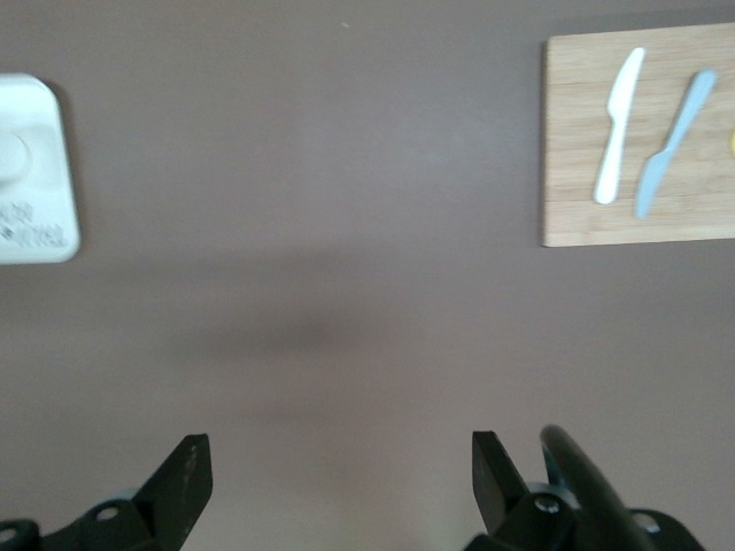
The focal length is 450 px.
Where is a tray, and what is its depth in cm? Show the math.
Location: (52, 195)
Opposite edges: (40, 80), (40, 262)
Apparent size = 262 − 80 = 182 px
True size ≈ 22.2 cm
Distance from the camera = focal length × true size / apparent size = 450 × 22.2 / 182 = 54.9 cm
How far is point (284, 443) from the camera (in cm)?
60.8
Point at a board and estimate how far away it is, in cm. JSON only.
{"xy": [573, 207], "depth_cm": 53.0}
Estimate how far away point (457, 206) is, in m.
0.539
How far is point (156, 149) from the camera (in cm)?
54.0
